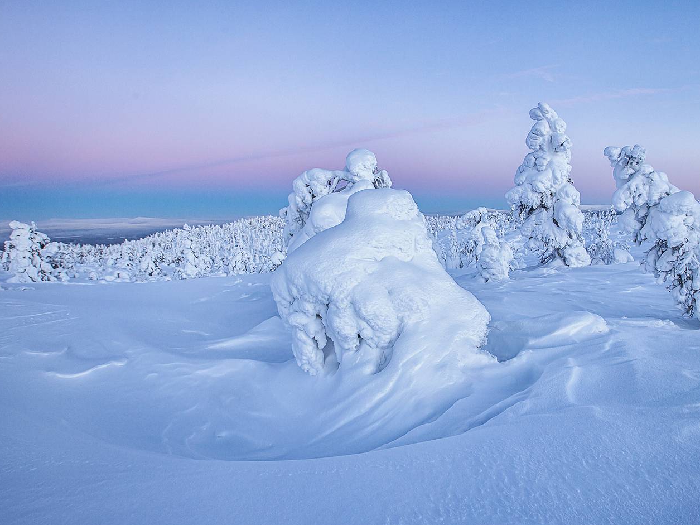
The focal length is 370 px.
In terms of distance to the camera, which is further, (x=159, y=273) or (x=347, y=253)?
(x=159, y=273)

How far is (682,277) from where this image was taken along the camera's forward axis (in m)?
7.10

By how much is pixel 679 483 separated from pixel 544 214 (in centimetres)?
1640

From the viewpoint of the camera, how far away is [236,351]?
758 centimetres

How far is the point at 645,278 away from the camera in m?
11.8

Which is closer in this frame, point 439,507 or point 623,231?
point 439,507

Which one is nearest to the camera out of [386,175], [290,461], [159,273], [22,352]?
[290,461]

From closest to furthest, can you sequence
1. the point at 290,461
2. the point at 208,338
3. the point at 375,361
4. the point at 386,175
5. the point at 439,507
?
the point at 439,507, the point at 290,461, the point at 375,361, the point at 208,338, the point at 386,175

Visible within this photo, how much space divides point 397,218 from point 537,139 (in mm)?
12192

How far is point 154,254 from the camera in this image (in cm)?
5569

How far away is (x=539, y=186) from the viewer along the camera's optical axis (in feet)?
51.9

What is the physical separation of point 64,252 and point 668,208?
4585 cm

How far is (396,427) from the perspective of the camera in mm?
3914

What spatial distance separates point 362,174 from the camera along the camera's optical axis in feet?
31.0

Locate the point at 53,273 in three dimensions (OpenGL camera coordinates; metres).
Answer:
(-24.79, -0.91, -30.54)

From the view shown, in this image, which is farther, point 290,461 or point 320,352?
point 320,352

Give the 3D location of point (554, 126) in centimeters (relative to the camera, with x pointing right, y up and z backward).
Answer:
(808, 537, -1503)

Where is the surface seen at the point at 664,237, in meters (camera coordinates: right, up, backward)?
(5.70, 0.45, -6.92)

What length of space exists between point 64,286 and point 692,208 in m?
16.7

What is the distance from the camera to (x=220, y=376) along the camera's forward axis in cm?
604

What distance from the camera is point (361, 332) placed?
200 inches

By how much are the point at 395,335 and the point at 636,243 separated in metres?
5.85

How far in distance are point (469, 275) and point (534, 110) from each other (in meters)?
8.39
